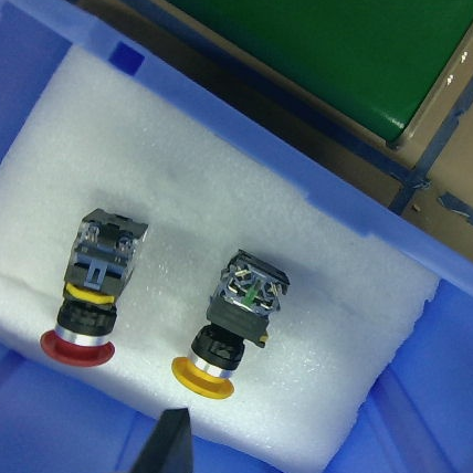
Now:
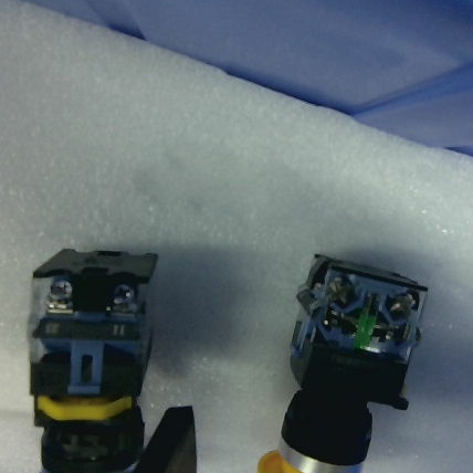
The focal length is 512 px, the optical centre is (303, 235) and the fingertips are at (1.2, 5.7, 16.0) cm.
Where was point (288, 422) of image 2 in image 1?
[196, 340]
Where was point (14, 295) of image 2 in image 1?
[62, 226]
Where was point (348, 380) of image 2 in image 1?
[234, 322]
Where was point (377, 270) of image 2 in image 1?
[270, 266]
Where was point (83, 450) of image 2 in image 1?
[81, 318]
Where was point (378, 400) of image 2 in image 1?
[249, 339]
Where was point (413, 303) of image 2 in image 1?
[281, 290]
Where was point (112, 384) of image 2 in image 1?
[106, 286]
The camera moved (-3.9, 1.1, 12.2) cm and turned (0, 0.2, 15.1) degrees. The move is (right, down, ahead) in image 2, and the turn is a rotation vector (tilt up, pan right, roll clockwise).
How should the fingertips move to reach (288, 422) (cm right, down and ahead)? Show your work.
Same point in image 1: (196, 340)
Lens distortion: small
Corrected for the turn = (196, 340) rotated by (0, -0.2, -15.1) degrees = (225, 365)
Shift in x = 225 − 288 = -63 px
Pixels from centre = 225 − 303 = -78 px
Depth = (focal length × move right − pixels from centre × move ahead) ÷ shift = (512 × (-3.9) − (-78) × 12.2) ÷ (-63) = (-1996.8 − (-951.6)) ÷ (-63) = -1045.2 ÷ (-63) = 16.6 cm
Right of the camera = (x − centre x) × depth ÷ focal length = (288 − 303) × 16.6 ÷ 512 = -0.5 cm
Down from the camera = (y − centre y) × depth ÷ focal length = (422 − 235) × 16.6 ÷ 512 = 6.1 cm
Offset = (right, down, depth) − fingertips = (-0.5, 6.1, 16.6) − (1.2, 5.7, 16.0) = (-1.7, 0.4, 0.6) cm
Between the fingers? maybe
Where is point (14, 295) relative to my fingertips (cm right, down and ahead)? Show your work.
Same point in image 1: (62, 226)
Lens distortion: small
Corrected for the turn = (62, 226) rotated by (0, -0.2, -15.1) degrees = (66, 289)
Shift in x = 66 − 14 = 52 px
Pixels from centre = 66 − 303 = -237 px
Depth = (focal length × move right − pixels from centre × move ahead) ÷ shift = (512 × (-3.9) − (-237) × 12.2) ÷ 52 = (-1996.8 − (-2891.4)) ÷ 52 = 894.6 ÷ 52 = 17.2 cm
Right of the camera = (x − centre x) × depth ÷ focal length = (14 − 303) × 17.2 ÷ 512 = -9.7 cm
Down from the camera = (y − centre y) × depth ÷ focal length = (295 − 235) × 17.2 ÷ 512 = 2.0 cm
Offset = (right, down, depth) − fingertips = (-9.7, 2.0, 17.2) − (1.2, 5.7, 16.0) = (-10.9, -3.7, 1.2) cm
Between the fingers? no
